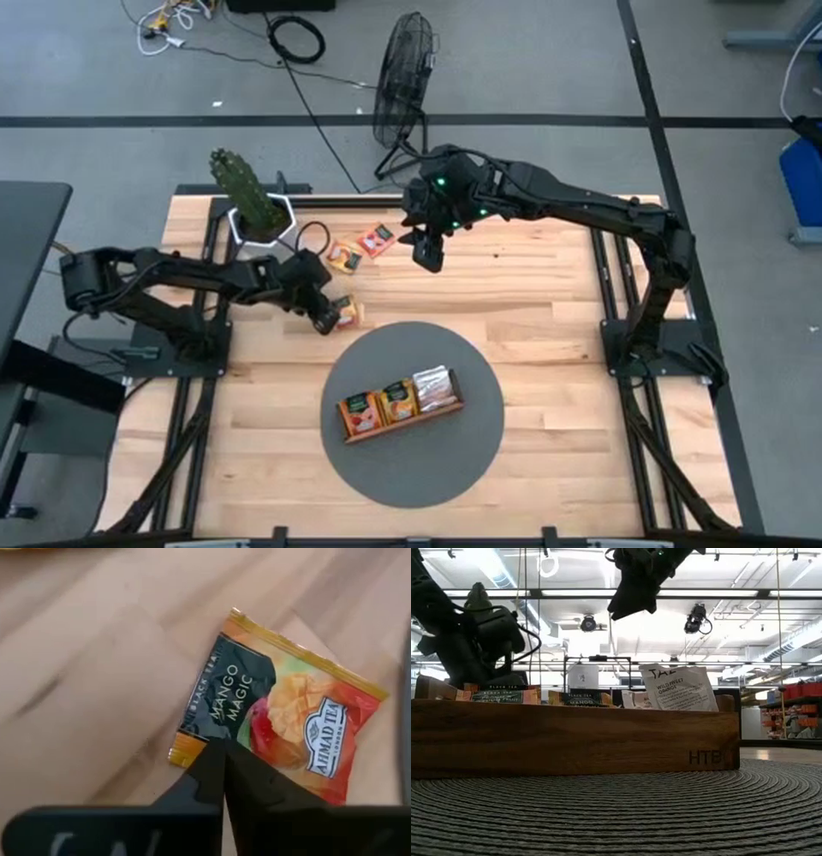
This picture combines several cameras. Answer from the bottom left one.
**What is the distance between the camera and the orange-red tea sachet at (290, 710)? No need to be exact.**
~109 mm.

**What is the distance between the camera and point (110, 701)? No need to be exact.**
~91 mm.

**What is the distance between the camera and the dark label at (234, 690)? No need to be exact.**
~104 mm.

**What is the distance between the camera and point (360, 579)? No need to be exact.**
~127 mm.

